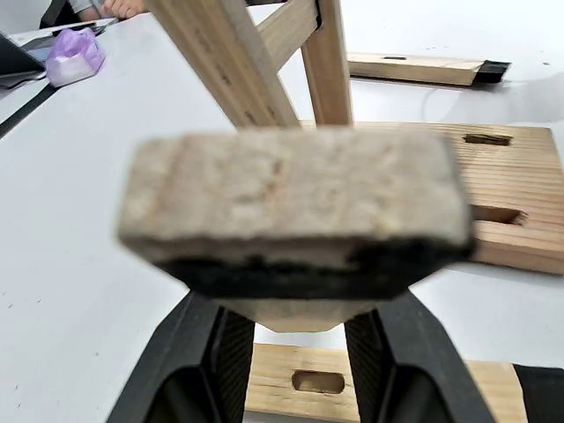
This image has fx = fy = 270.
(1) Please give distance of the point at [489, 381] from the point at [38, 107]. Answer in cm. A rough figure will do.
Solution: Around 77cm.
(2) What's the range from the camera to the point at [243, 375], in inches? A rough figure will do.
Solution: Around 3in.
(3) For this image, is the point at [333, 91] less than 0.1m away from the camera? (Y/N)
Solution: N.
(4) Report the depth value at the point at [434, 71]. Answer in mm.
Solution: Around 325mm.
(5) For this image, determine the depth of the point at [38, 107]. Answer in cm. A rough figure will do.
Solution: Around 51cm.
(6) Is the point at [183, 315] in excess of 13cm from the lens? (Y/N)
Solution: N.
